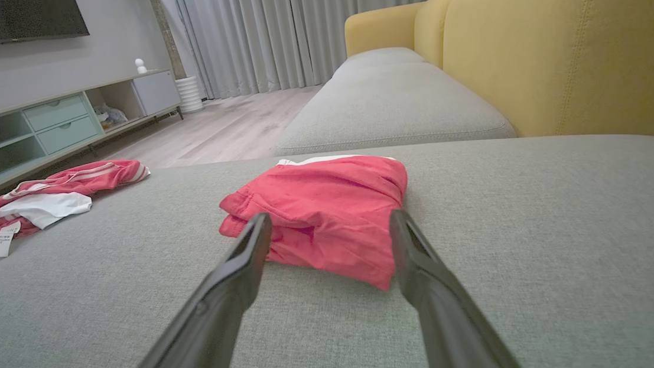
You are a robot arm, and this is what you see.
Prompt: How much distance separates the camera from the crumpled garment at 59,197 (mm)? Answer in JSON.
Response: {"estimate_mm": 421}

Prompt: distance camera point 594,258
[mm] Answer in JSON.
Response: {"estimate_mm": 206}

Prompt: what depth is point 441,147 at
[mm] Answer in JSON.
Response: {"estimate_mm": 432}

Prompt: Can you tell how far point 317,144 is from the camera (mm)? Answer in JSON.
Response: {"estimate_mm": 670}

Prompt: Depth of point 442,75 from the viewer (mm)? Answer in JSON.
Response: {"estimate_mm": 1051}

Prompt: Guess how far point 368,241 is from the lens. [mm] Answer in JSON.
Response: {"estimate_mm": 201}

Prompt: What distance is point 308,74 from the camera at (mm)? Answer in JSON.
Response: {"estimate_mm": 3731}

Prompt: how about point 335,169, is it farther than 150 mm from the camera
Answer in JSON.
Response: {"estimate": true}

